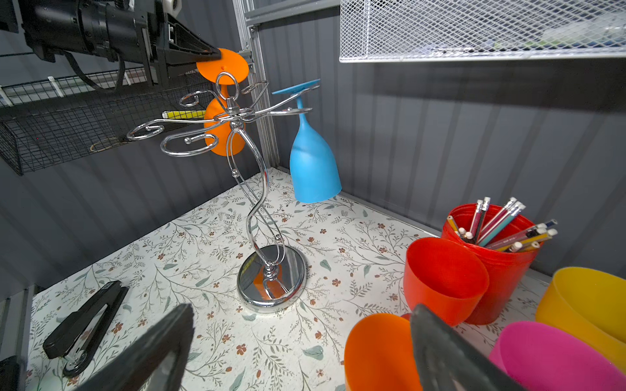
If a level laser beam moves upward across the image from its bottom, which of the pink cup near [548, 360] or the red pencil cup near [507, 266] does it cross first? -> The pink cup
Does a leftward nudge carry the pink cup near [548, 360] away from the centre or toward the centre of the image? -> Toward the centre
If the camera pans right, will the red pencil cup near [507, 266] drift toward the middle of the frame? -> Yes
